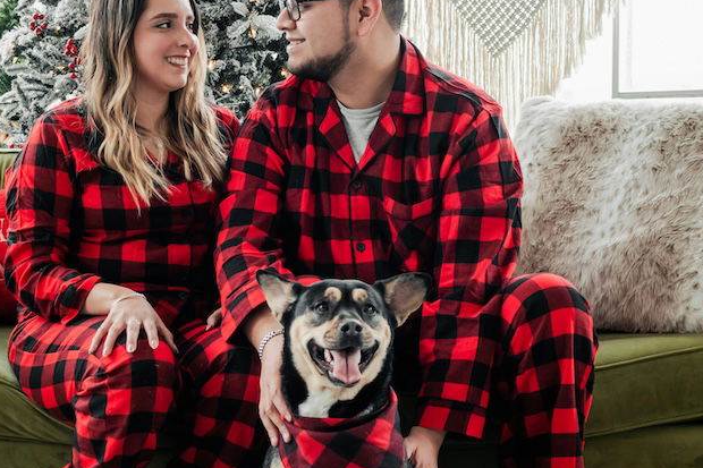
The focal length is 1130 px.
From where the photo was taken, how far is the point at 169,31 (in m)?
2.16

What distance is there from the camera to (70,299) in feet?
6.67

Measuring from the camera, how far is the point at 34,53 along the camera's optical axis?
12.4 ft

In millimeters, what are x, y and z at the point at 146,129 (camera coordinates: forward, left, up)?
(2199, 402, 205)

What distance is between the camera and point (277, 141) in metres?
2.11

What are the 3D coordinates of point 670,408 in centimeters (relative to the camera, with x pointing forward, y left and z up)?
(221, -62, -34)

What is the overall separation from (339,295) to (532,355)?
449mm

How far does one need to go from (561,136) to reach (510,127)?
248 cm

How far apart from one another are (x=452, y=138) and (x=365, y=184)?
178 millimetres

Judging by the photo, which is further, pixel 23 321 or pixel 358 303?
pixel 23 321

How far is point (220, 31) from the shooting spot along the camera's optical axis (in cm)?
372

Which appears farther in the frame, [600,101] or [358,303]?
[600,101]

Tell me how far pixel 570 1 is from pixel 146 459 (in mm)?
3520

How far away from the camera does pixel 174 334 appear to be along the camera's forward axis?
82.5 inches

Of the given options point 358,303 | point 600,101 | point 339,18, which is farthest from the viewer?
point 600,101

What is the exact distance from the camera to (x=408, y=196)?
2.07m

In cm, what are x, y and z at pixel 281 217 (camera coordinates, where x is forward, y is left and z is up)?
(213, 13, 3)

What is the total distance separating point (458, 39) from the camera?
16.8 ft

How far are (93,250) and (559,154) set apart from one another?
1.16m

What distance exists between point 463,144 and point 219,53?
1865 mm

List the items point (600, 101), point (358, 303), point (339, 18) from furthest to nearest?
point (600, 101), point (339, 18), point (358, 303)

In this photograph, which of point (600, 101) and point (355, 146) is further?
point (600, 101)

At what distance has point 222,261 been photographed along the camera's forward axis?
202cm
